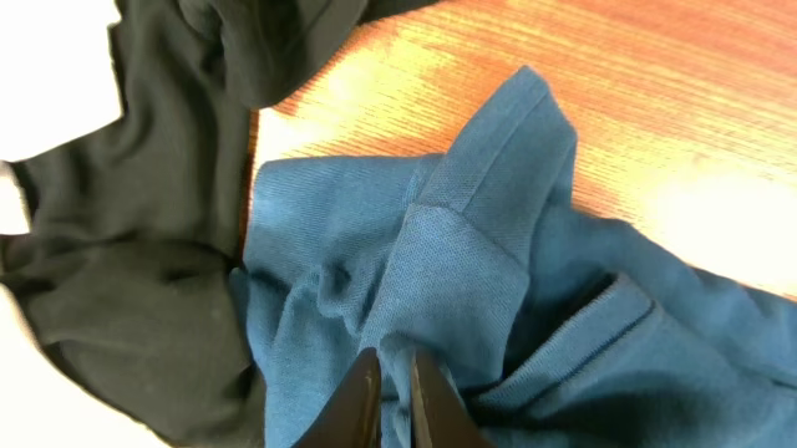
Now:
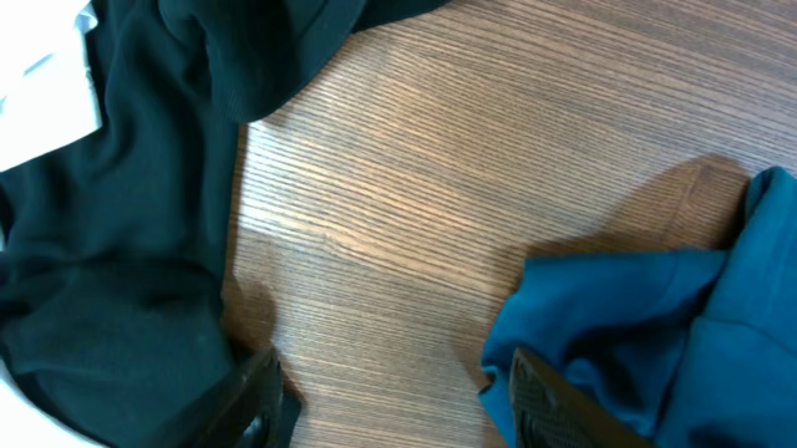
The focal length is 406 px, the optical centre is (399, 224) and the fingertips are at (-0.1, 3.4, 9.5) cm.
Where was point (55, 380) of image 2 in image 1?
[79, 350]
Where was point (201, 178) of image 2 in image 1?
[214, 163]
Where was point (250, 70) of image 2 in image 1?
[263, 58]
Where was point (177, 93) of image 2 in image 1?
[193, 82]
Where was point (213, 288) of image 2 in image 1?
[226, 266]
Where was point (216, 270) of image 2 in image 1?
[228, 251]
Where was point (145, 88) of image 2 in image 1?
[163, 78]
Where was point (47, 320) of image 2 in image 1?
[71, 295]
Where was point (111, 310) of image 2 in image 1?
[131, 285]
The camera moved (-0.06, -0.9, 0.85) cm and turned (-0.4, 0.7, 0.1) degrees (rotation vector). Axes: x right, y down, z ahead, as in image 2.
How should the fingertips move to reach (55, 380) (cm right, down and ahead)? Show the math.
In image 1: (79, 350)
Lens distortion: small
With the camera's turn undone = (79, 350) rotated by (0.4, -0.7, -0.1) degrees = (72, 349)
Parallax in y = 349 - 380 = -31 px
Pixels from centre = 349 - 224 = 125 px
Depth = (focal length * move down - pixels from centre * move ahead) / parallax = (406 * (-0.9) - 125 * 0.85) / (-31) = (-365.4 - 106.25) / (-31) = -471.65 / (-31) = 15.2 cm
Right of the camera ≈ -13.1 cm
Down from the camera ≈ 5.9 cm
From the fingertips = (right, down, depth) - fingertips = (-13.1, 5.9, 15.2) - (-0.1, 3.4, 9.5) = (-13.0, 2.5, 5.7) cm
Between the fingers? no
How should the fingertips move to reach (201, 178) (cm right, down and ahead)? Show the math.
In image 1: (214, 163)
Lens distortion: small
With the camera's turn undone = (214, 163) rotated by (0.4, -0.7, -0.1) degrees = (208, 160)
Parallax in y = 160 - 178 = -18 px
Pixels from centre = 160 - 224 = -64 px
Depth = (focal length * move down - pixels from centre * move ahead) / parallax = (406 * (-0.9) - (-64) * 0.85) / (-18) = (-365.4 - (-54.4)) / (-18) = -311 / (-18) = 17.3 cm
Right of the camera = (x - centre x) * depth / focal length = (201 - 399) * 17.3 / 406 = -8.4 cm
Down from the camera = (y - centre y) * depth / focal length = (178 - 224) * 17.3 / 406 = -2.0 cm
From the fingertips = (right, down, depth) - fingertips = (-8.4, -2.0, 17.3) - (-0.1, 3.4, 9.5) = (-8.3, -5.4, 7.8) cm
Between the fingers? no
